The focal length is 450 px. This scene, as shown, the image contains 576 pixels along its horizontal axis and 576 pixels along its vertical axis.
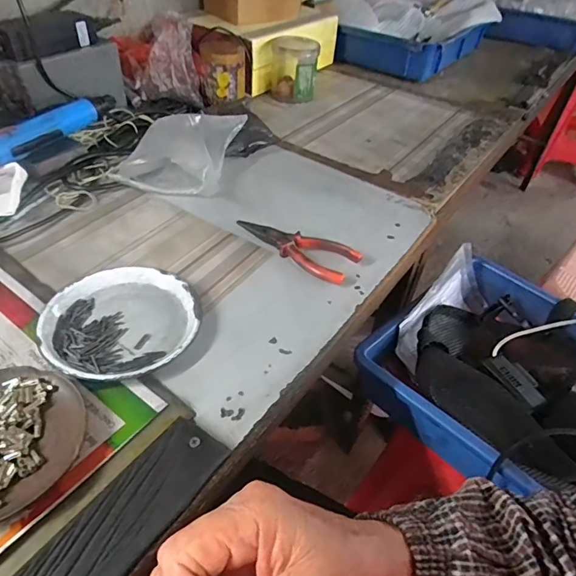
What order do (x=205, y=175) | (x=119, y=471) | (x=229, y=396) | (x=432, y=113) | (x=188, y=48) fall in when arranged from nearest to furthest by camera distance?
(x=119, y=471) < (x=229, y=396) < (x=205, y=175) < (x=188, y=48) < (x=432, y=113)

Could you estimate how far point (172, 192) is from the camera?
0.564 metres

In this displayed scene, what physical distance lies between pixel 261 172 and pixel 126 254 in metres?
0.239

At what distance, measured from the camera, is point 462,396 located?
1.700 ft

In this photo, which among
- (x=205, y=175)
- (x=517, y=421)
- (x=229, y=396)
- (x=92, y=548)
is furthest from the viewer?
(x=205, y=175)

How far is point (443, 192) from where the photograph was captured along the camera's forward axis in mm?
634

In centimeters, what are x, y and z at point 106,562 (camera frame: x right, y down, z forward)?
(-10.7, 16.2, 26.3)

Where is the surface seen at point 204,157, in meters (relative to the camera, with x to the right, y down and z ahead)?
(-0.110, -0.172, 0.587)

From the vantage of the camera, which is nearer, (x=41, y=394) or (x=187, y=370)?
(x=41, y=394)

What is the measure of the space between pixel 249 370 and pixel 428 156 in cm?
50.8

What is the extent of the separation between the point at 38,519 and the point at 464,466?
15.76 inches

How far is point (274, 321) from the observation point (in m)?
0.429

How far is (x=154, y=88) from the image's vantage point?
2.436 feet

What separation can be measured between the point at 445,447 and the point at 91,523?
36.1cm

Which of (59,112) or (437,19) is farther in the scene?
(437,19)

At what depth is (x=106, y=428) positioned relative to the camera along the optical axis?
1.081 ft

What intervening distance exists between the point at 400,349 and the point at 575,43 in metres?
1.369

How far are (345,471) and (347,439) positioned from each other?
0.237 ft

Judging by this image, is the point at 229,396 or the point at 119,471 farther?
the point at 229,396

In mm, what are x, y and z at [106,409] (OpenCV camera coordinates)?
(-140, 93, 342)

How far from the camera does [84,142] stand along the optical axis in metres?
0.626

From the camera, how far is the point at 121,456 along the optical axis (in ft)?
1.033

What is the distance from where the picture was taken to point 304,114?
81.6cm
